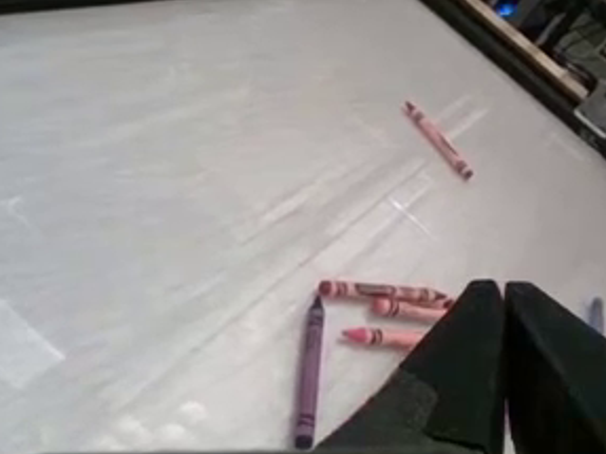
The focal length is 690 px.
> Estimate depth: the point at (74, 98). Report lengths in cm.
It's roughly 41.0 centimetres from the lens.
> how far away is the point at (226, 53) from the camera in this shot
Report lengths in cm.
Depth: 52.8 centimetres.
> Please determine how far apart the point at (452, 165) and the point at (110, 248) are. Report lengths in cm.
I'd say 32.4 centimetres.
> How far away from the viewer does the point at (210, 313) sit, in cm?
About 34.6 centimetres from the camera.
